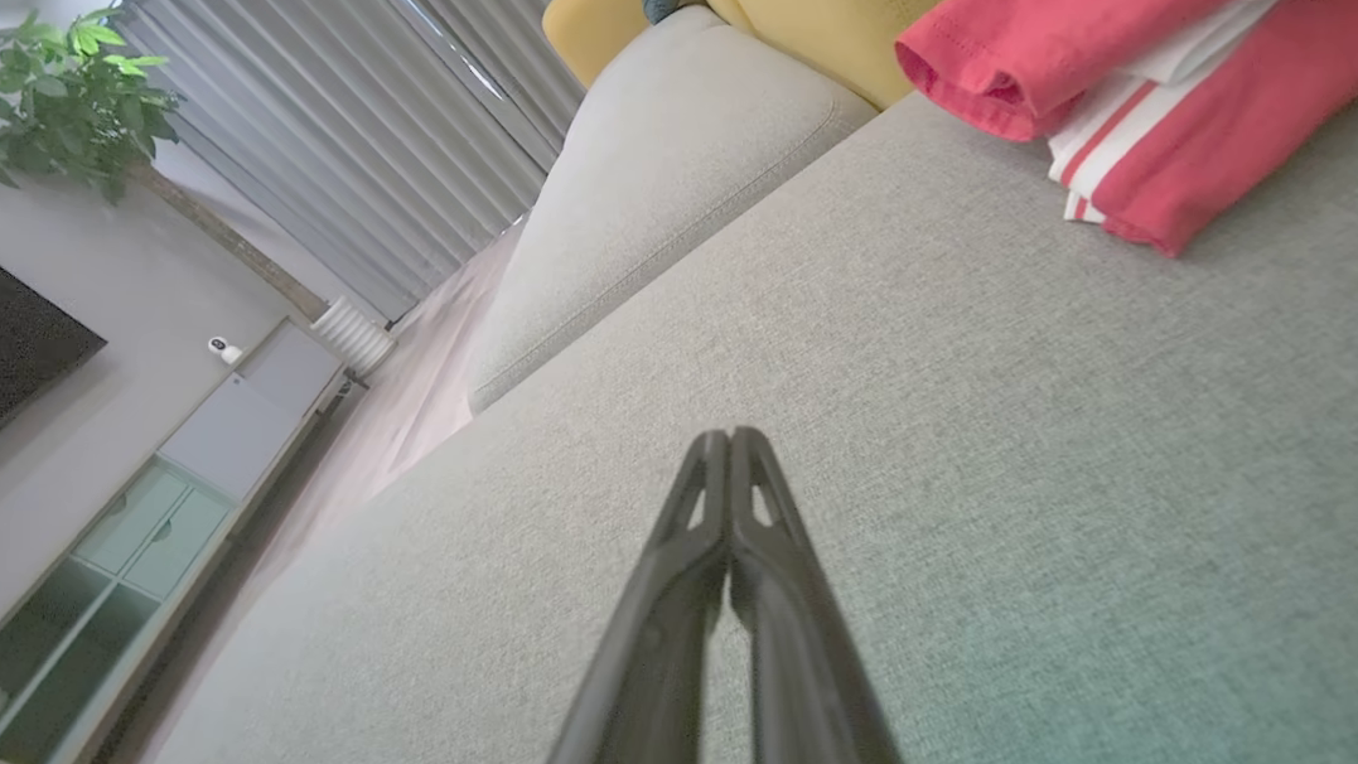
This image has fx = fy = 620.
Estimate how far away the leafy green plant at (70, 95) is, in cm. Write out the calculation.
Physical size: about 65.4 cm
Edge pixels: (67, 27), (75, 183)
Size in the image = sqrt((75 - 67)^2 + (183 - 27)^2) = 156 px
Depth = focal length * physical size / size in the image = 620 * 65.4 / 156 = 259.9 cm
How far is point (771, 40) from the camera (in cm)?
112.4
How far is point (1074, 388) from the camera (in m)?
0.169
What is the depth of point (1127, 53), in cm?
16.9
